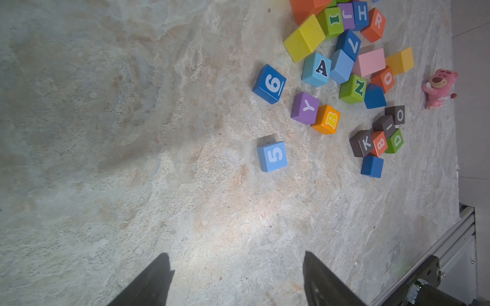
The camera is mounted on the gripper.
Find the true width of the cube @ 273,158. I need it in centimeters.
Probably around 3.3 cm.
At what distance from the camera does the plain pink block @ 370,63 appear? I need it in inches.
It's roughly 10.0 in from the lens.
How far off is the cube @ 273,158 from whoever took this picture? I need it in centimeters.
20.2 cm.
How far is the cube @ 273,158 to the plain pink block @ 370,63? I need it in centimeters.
Just about 21.0 cm.
